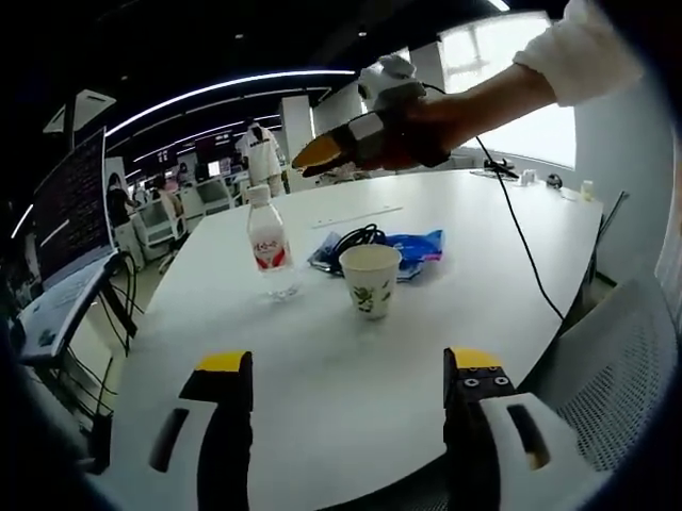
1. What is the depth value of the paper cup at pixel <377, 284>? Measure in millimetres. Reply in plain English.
The z-distance from the camera to the paper cup at pixel <377, 284> is 255 millimetres.
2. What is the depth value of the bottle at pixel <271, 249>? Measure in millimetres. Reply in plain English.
The z-distance from the camera to the bottle at pixel <271, 249> is 292 millimetres.
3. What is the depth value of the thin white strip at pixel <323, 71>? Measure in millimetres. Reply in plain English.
The z-distance from the camera to the thin white strip at pixel <323, 71> is 3436 millimetres.
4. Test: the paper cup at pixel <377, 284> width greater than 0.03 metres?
yep
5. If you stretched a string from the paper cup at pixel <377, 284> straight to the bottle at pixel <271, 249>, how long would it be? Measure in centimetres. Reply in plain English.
In the real scene, the paper cup at pixel <377, 284> and the bottle at pixel <271, 249> are separated by 14.8 centimetres, point to point.
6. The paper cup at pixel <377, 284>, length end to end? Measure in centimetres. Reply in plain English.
The true length of the paper cup at pixel <377, 284>, not its pixel size, is 8.7 centimetres.
